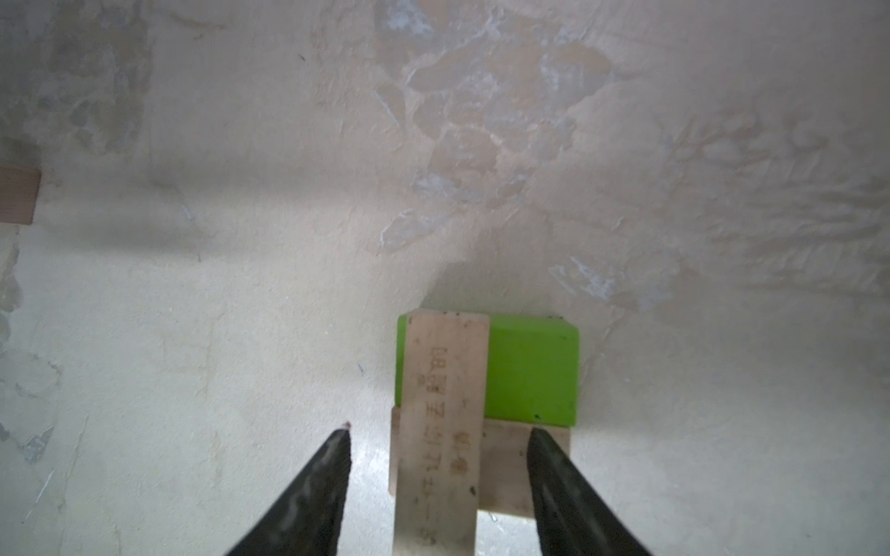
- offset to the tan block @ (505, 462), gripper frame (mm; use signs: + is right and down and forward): 23, 10, 4
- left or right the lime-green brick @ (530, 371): right
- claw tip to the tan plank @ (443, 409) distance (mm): 13
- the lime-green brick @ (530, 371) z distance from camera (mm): 101
